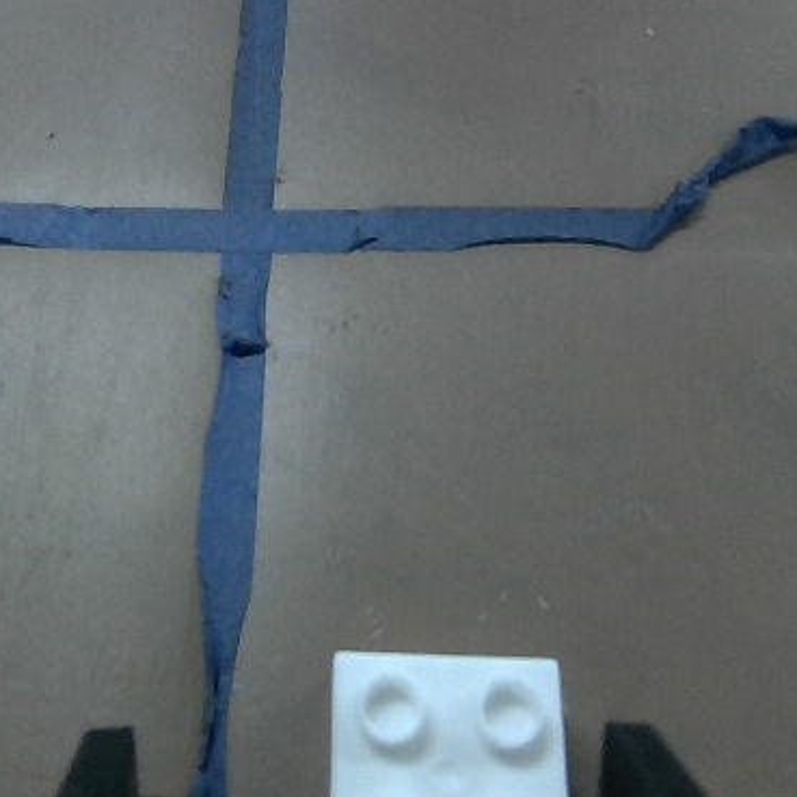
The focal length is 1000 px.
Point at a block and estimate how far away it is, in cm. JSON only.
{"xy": [448, 744], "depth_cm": 13.9}
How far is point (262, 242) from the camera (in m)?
0.20
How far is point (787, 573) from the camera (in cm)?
16.4
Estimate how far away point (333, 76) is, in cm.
21.3
